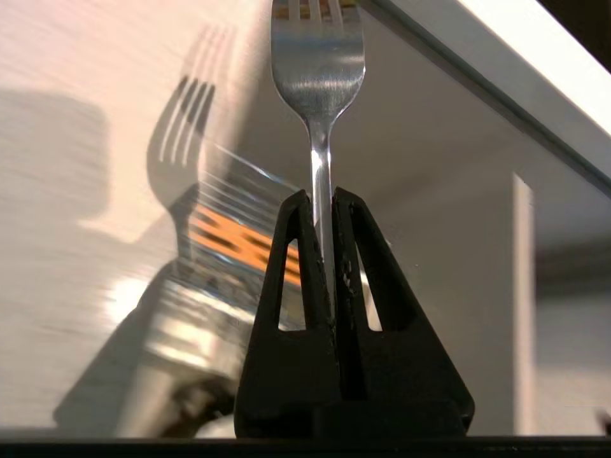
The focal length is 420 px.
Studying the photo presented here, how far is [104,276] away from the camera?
0.527 ft

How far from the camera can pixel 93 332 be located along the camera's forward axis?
0.504 ft

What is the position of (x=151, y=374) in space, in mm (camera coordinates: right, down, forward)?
(-63, 60, 163)

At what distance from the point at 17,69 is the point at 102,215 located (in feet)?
0.23

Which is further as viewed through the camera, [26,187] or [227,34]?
[227,34]

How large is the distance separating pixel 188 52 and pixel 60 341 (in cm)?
14.9

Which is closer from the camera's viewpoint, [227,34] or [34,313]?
[34,313]

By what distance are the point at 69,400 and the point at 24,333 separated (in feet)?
0.10

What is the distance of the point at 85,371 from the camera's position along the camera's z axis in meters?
0.15

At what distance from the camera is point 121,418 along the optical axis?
15.3cm

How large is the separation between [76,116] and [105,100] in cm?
1.6

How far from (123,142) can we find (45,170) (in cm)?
3.4

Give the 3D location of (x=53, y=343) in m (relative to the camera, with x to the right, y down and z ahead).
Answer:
(-0.094, 0.043, 0.145)

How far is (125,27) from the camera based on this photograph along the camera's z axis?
19.1 centimetres

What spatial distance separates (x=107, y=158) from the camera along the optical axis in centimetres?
17.2

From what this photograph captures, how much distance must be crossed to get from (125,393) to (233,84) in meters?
0.16

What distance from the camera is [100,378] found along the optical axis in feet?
0.50

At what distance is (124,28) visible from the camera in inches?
7.50

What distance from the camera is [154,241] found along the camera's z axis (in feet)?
0.57

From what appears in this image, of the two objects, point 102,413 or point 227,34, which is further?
point 227,34

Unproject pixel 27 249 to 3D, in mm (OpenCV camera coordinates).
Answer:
(-106, 8, 148)
